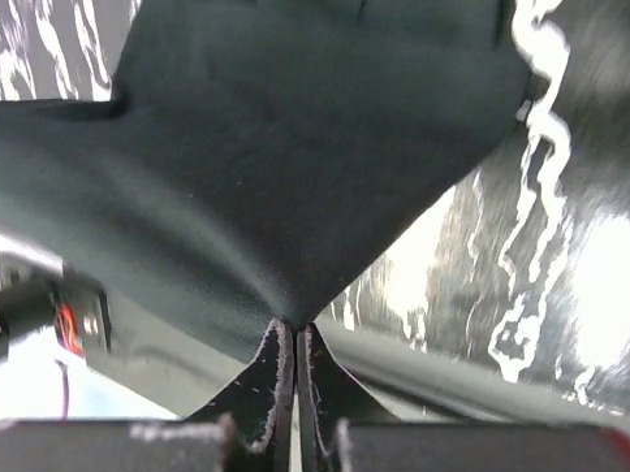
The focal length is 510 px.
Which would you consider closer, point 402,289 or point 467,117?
point 467,117

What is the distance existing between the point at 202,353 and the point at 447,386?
0.21 m

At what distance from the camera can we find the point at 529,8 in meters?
0.24

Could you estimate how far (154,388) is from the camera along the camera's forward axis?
1.597 ft

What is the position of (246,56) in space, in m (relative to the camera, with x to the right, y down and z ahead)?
(-0.041, -0.108, 0.313)

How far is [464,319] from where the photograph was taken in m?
0.30

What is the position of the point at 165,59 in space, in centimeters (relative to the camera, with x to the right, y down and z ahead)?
(-10.1, -11.9, 34.8)

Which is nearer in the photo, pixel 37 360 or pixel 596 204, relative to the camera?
pixel 596 204

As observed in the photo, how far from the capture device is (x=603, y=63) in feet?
0.75

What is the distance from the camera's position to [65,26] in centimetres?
41.8

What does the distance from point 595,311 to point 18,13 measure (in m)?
0.50

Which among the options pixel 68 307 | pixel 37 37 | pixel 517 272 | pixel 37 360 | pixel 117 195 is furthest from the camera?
pixel 37 360

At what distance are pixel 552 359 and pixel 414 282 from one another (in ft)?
0.28

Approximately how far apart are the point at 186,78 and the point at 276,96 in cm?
7.5

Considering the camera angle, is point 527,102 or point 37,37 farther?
point 37,37

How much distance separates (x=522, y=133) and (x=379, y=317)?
0.14m

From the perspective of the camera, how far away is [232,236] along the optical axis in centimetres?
19.7

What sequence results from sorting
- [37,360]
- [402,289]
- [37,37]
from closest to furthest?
[402,289], [37,37], [37,360]

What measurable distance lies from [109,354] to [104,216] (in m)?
0.34

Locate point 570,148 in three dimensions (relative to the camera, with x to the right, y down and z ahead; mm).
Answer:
(120, -41, 244)

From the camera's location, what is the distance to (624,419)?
26.1 centimetres

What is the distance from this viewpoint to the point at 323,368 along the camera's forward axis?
10.4cm

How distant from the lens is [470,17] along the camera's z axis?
0.807 ft
